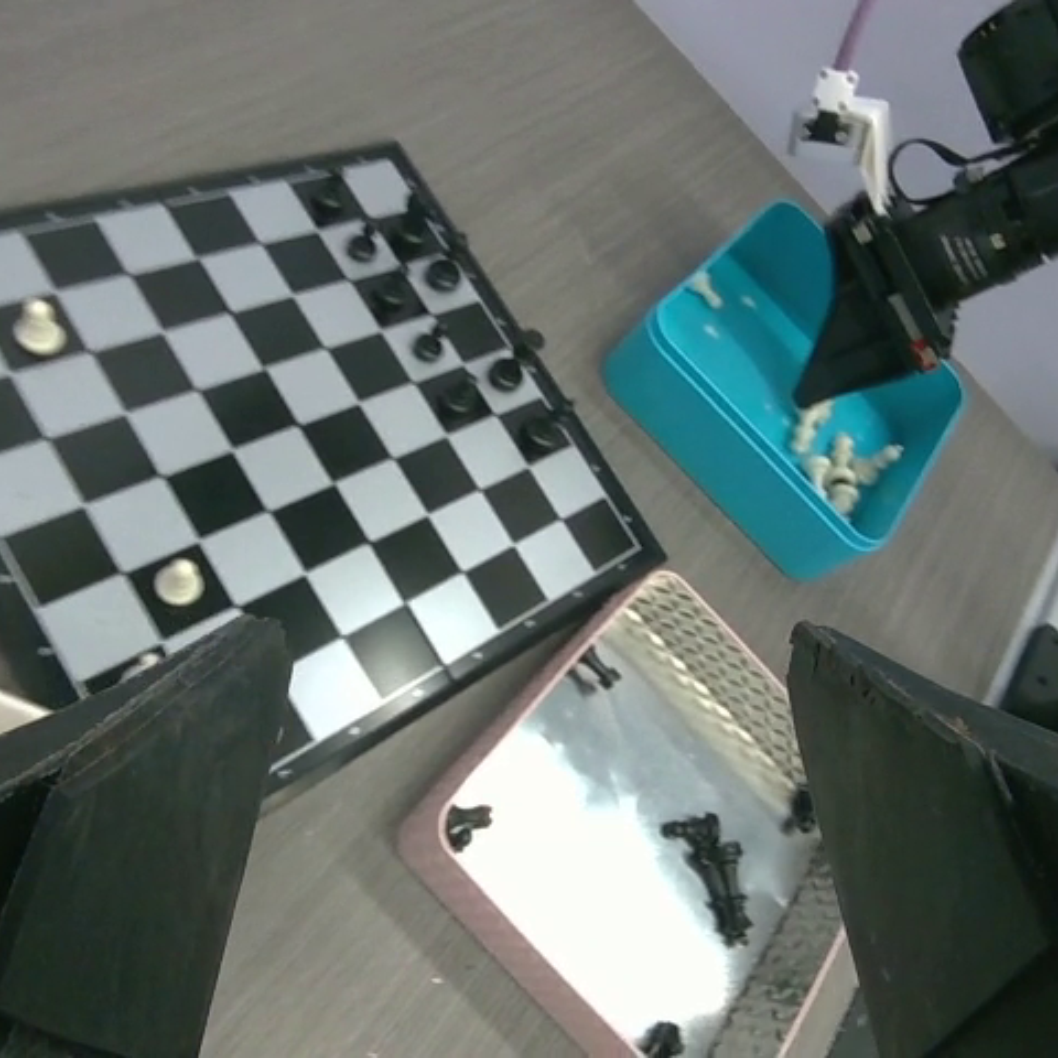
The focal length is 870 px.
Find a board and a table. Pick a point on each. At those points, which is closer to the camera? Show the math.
Board: pixel (289, 474), depth ≈ 38.1 cm
Table: pixel (69, 87), depth ≈ 42.4 cm
Comparison: 38.1 < 42.4
Closer to the camera: board
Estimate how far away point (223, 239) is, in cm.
41.1
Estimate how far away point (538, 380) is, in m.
0.468
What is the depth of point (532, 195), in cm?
54.0
